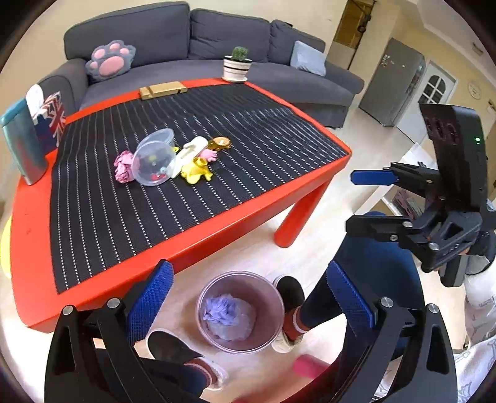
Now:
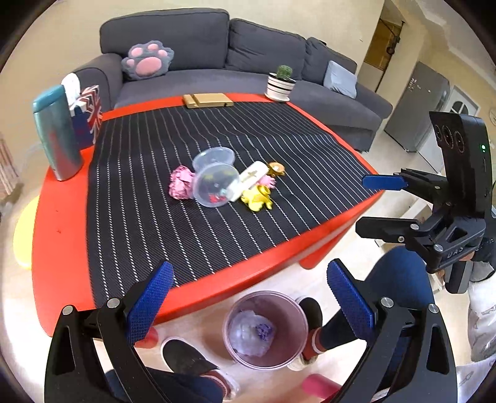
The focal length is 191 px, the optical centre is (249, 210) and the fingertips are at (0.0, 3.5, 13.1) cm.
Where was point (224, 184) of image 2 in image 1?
[165, 163]
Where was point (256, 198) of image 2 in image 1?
[193, 170]
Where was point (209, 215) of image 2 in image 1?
[150, 193]
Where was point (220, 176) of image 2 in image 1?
[162, 156]
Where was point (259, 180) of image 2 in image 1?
[199, 154]
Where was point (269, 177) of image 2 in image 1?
[210, 150]
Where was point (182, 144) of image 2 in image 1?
[132, 133]
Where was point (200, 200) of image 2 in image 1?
[141, 180]
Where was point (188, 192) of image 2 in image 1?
[129, 174]
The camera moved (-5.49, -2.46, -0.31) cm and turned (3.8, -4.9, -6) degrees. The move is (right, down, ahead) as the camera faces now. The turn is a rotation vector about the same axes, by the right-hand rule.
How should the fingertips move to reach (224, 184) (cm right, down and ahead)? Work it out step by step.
Same point in image 1: (165, 163)
Lens distortion: too large to triangulate
Depth by eye ~ 23.3 cm
Right of the camera = (x - centre x) * depth / focal length = (224 - 249) * 23.3 / 191 = -3.0 cm
Down from the camera = (y - centre y) * depth / focal length = (184 - 210) * 23.3 / 191 = -3.2 cm
From the fingertips = (right, down, depth) - fingertips = (-3.0, -3.2, 23.3) - (0.0, 3.5, 13.1) = (-3.0, -6.7, 10.2) cm
Would closing now pinch that exact spot? no
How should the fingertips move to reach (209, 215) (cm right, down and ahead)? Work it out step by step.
Same point in image 1: (150, 193)
Lens distortion: too large to triangulate
Depth by eye ~ 23.4 cm
Right of the camera ~ -5.1 cm
Down from the camera ~ 0.7 cm
From the fingertips = (right, down, depth) - fingertips = (-5.1, 0.7, 23.4) - (0.0, 3.5, 13.1) = (-5.1, -2.8, 10.3) cm
Would closing now pinch that exact spot? no
